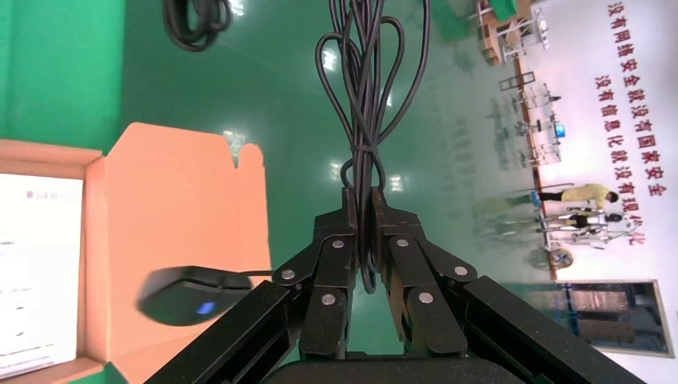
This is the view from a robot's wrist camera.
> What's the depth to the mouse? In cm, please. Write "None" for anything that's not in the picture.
Approx. 45.7 cm.
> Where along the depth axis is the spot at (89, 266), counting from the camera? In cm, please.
Approx. 40.8 cm.
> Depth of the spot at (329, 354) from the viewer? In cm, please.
Approx. 7.4 cm.
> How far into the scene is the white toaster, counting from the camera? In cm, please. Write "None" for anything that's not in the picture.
None
